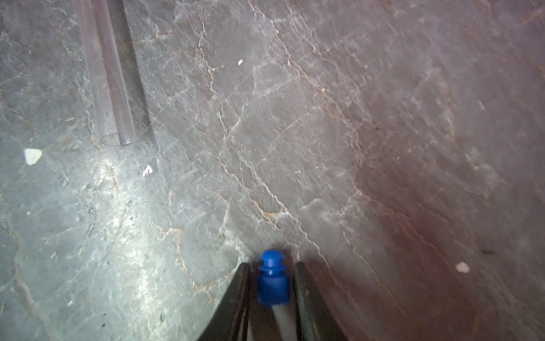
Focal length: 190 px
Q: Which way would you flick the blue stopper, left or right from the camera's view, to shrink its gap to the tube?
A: Left
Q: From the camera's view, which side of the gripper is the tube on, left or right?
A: Left
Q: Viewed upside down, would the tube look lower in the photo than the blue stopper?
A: Yes
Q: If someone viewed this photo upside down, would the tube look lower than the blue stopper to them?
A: Yes
